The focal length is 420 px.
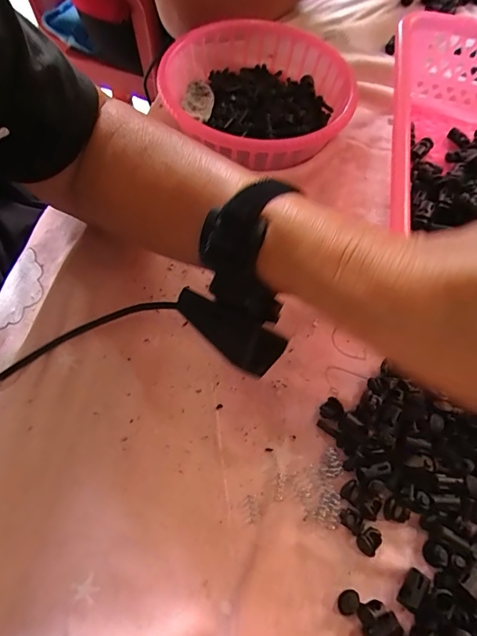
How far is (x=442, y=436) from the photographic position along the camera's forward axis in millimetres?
267

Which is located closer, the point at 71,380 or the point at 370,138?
the point at 71,380

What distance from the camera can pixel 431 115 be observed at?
1.385 ft

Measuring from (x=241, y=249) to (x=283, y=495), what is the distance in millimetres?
148

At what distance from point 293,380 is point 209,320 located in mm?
79

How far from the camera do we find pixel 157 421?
0.273 m

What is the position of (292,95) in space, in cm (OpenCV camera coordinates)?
(5.1, -20.9, 40.1)

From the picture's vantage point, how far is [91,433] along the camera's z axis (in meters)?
0.267

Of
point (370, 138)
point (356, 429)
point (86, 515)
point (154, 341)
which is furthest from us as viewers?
point (370, 138)

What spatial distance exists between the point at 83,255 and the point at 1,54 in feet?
0.462

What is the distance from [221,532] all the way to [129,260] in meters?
0.199

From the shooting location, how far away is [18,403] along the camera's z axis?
272 millimetres

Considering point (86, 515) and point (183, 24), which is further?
point (183, 24)

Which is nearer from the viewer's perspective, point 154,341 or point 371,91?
point 154,341

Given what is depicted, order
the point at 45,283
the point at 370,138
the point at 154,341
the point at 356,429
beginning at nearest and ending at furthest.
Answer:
the point at 356,429, the point at 154,341, the point at 45,283, the point at 370,138

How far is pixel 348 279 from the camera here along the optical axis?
18.4cm

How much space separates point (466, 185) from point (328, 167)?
0.395 ft

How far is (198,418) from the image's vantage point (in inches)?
10.90

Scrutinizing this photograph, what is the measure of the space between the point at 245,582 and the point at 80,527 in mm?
98

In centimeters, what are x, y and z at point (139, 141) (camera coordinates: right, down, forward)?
(-6.0, -10.7, 25.8)

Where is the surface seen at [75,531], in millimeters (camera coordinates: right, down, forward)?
(-92, 121, 240)

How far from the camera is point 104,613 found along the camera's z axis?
0.223 meters

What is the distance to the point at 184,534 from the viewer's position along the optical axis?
9.59 inches
